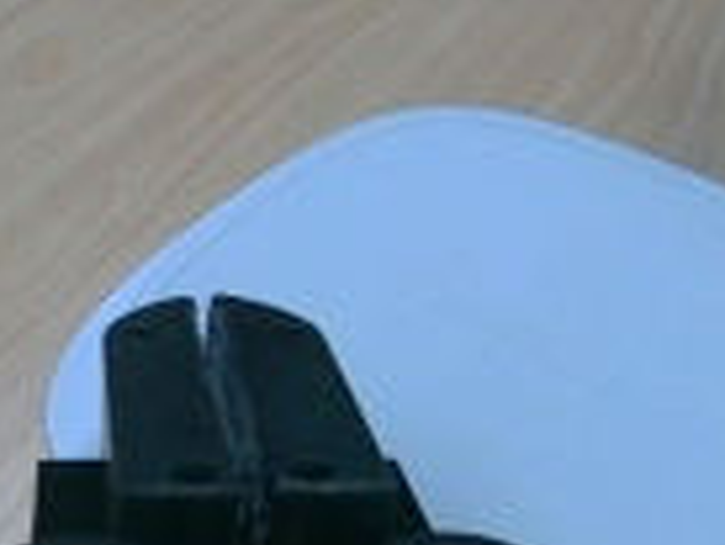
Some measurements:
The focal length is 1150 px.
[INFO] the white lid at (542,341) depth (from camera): 12.7 cm
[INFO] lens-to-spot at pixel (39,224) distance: 33.8 cm
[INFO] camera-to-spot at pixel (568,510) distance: 10.9 cm
